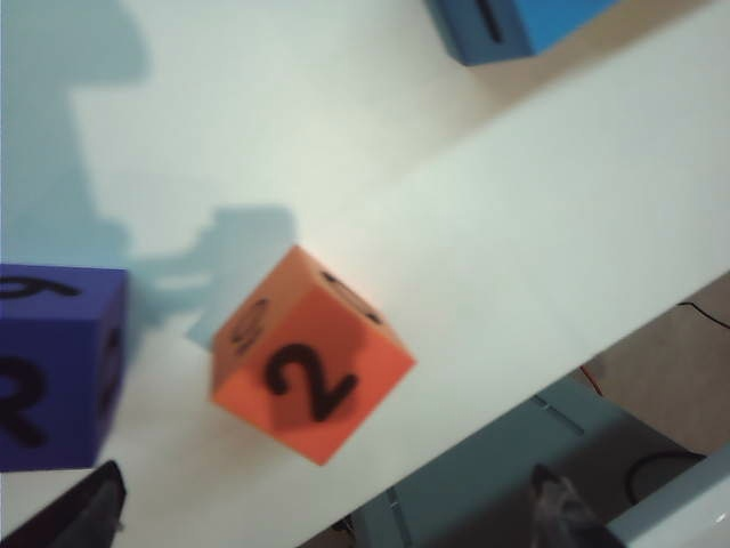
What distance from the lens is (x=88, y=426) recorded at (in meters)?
0.160

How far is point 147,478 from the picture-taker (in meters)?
0.227

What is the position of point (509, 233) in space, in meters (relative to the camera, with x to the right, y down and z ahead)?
(0.062, -0.019, 0.239)

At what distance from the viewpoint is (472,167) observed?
0.734 feet

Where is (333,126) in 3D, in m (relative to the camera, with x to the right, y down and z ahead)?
(-0.016, -0.058, 0.202)

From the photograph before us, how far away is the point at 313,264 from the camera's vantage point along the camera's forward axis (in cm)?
19.9

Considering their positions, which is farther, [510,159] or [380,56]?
[510,159]

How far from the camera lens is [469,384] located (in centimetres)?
26.0

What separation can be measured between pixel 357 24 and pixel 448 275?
0.363 feet

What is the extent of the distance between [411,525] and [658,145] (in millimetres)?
487

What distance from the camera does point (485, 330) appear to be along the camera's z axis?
253 millimetres

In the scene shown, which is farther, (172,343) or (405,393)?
(405,393)

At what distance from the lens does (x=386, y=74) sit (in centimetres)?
20.1

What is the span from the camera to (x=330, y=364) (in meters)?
0.176

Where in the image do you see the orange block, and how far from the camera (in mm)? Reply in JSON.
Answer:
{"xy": [310, 357], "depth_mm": 173}

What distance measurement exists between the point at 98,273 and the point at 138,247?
0.65 inches

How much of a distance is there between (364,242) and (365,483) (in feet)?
0.411

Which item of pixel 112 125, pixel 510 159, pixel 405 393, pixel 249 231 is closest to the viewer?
pixel 112 125
